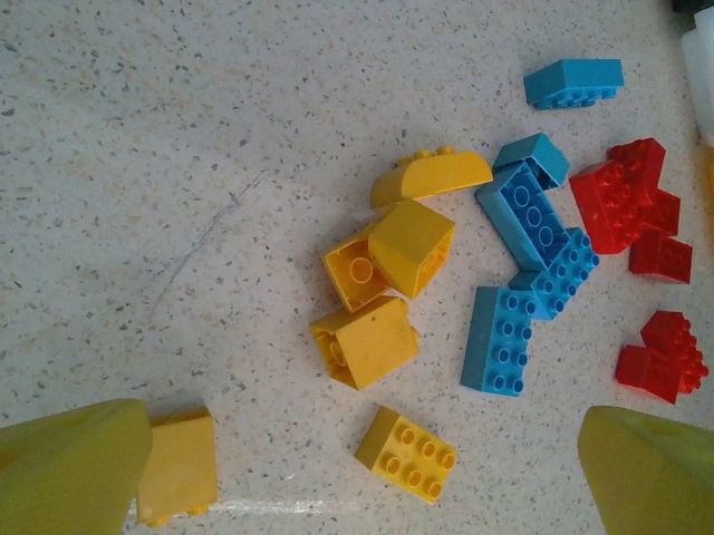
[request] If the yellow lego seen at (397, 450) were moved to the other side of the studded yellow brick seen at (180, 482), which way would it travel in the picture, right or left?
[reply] left
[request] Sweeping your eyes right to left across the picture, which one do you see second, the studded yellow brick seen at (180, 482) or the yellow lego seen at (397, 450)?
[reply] the studded yellow brick
